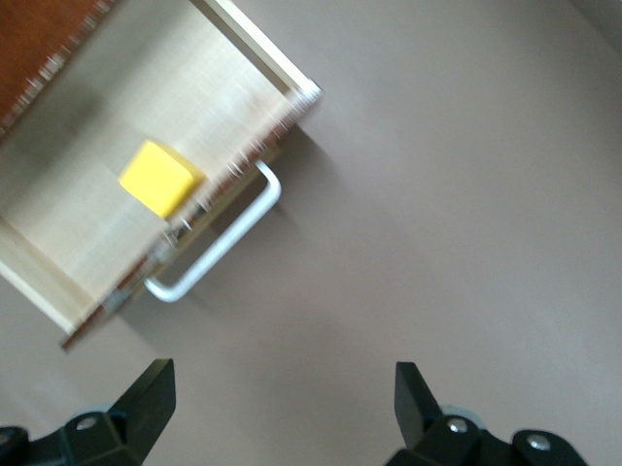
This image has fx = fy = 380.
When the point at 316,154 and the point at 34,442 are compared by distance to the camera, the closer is the point at 34,442.
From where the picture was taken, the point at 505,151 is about 0.483 m away.
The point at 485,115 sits 0.480 m from the camera.
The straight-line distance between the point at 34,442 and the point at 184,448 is 0.508 m.
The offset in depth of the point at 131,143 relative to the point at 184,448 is -0.157 m.
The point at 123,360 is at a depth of 0.528 m.
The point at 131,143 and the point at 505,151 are 0.446 m apart.
